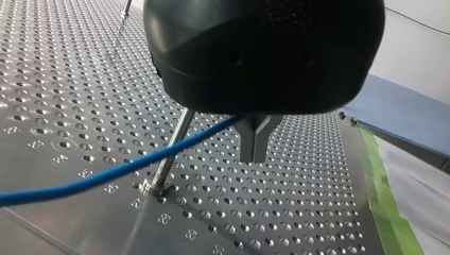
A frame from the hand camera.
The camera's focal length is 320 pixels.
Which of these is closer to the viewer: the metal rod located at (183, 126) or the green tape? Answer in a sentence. Of the metal rod located at (183, 126) and the green tape, the shallower in depth is the metal rod.
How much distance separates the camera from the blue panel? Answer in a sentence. Relative to the camera, the blue panel sits at a depth of 965mm.
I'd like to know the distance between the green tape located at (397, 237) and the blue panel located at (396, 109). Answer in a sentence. From the green tape located at (397, 237) to the blue panel located at (396, 109) it is 741mm.
